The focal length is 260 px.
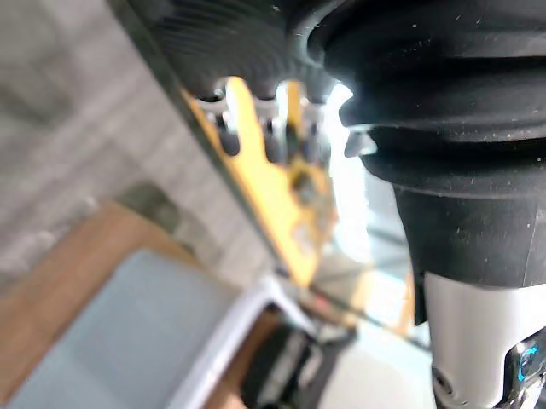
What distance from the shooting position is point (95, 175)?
1.832ft

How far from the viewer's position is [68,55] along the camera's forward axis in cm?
45.6

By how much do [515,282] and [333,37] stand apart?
8.9 cm

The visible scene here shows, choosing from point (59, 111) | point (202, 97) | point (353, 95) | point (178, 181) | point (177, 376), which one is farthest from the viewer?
point (178, 181)

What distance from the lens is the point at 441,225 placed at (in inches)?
3.02

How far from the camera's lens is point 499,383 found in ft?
0.399

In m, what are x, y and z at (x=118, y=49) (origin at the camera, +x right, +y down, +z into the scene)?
(-0.330, -0.330, 0.516)

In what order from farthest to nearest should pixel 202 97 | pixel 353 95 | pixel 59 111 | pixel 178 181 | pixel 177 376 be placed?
pixel 178 181 > pixel 59 111 > pixel 177 376 > pixel 202 97 > pixel 353 95

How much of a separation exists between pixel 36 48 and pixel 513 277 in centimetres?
65.7

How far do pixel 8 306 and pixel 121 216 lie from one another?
25.1 cm

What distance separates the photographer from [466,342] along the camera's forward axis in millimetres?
112

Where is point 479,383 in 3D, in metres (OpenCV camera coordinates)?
(0.095, 0.082, 0.124)

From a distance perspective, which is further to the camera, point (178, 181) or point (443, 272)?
point (178, 181)

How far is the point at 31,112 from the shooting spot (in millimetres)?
440

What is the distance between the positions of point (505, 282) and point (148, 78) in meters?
0.705

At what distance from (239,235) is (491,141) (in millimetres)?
1057

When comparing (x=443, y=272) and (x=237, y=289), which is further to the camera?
(x=237, y=289)

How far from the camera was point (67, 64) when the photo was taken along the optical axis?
46.0cm

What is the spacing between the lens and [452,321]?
103mm

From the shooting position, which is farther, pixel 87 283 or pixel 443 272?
pixel 87 283

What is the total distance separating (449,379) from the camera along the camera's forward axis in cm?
13.1

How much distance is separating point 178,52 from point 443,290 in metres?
0.117

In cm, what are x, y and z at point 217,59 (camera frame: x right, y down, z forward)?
(-1.9, -4.7, 7.8)
